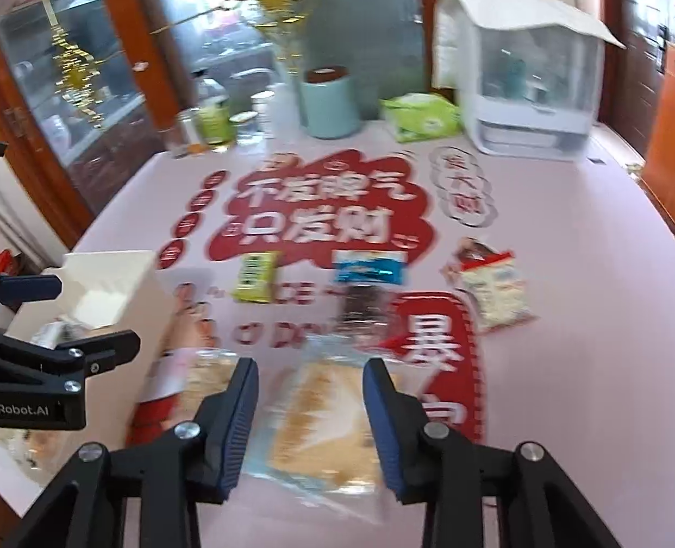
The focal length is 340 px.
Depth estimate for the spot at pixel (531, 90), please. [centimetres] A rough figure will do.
41 cm
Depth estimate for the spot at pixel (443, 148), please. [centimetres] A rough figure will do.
55 cm
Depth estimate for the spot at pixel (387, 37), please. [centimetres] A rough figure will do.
55 cm
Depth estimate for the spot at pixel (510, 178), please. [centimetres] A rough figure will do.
47 cm
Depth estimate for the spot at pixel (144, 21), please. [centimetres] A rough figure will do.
49 cm
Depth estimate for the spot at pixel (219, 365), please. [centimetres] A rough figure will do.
30 cm
